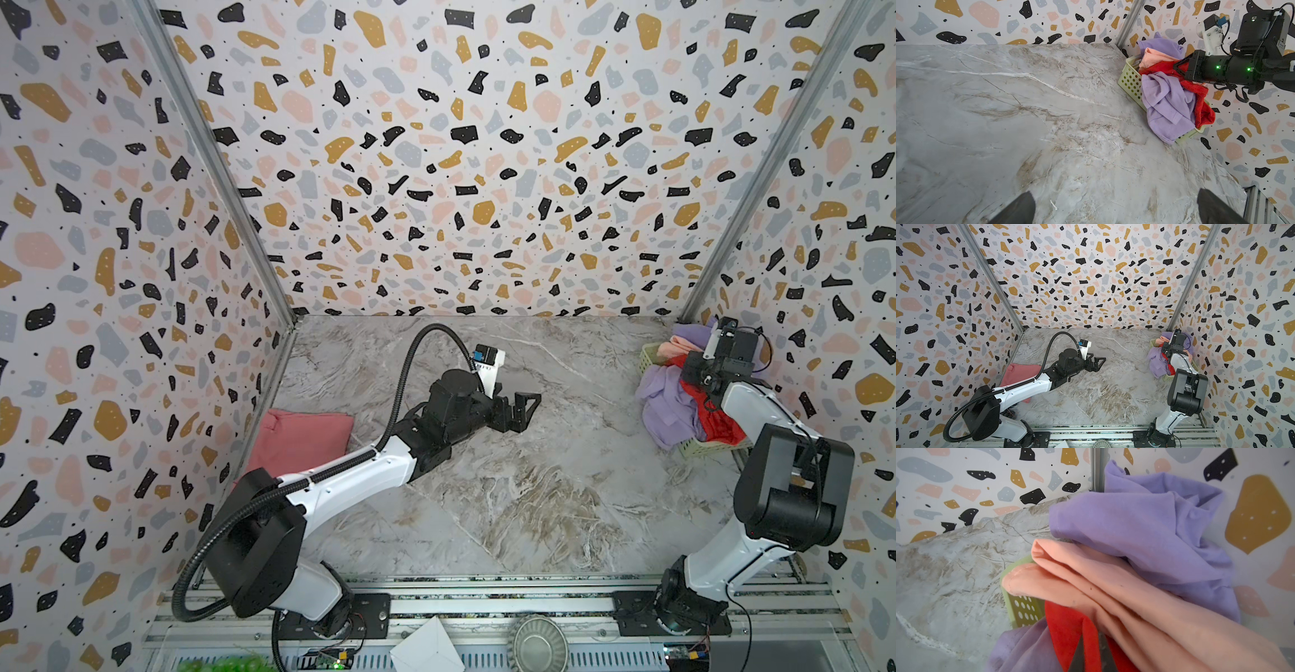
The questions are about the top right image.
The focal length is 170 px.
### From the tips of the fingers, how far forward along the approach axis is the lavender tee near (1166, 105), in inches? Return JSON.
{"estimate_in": 12.6}

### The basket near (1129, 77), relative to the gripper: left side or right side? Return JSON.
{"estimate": "right"}

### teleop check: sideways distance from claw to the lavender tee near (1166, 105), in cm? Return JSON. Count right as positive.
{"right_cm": 13.5}

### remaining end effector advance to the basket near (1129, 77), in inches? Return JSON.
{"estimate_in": 16.9}

